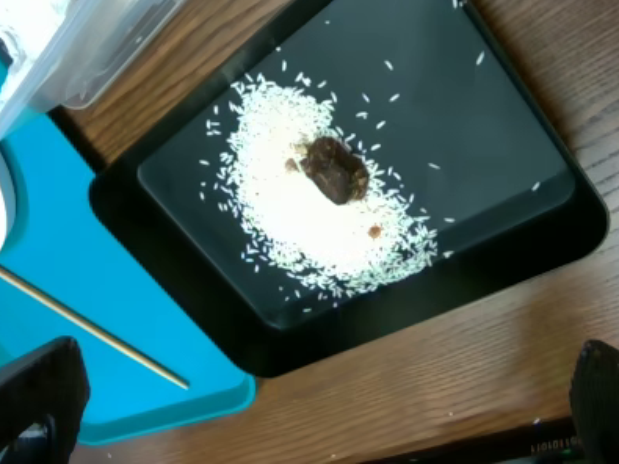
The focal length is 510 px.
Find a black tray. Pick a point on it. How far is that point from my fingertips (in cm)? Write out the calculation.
Where the fingertips would meet: pixel (325, 366), depth ≈ 9.5 cm
Black tray: pixel (381, 11), depth ≈ 26.4 cm
Forward = object depth − fingertip depth = 26.4 − 9.5 = 16.9 cm
Right of the fingertips ≈ 2.9 cm
Down from the fingertips ≈ -12.2 cm
Distance = √(forward² + right² + down²) = √(16.9² + 2.9² + (-12.2)²) = 21.0 cm
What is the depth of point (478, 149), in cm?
28.4
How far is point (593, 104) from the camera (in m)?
0.258
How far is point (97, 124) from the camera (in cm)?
35.6
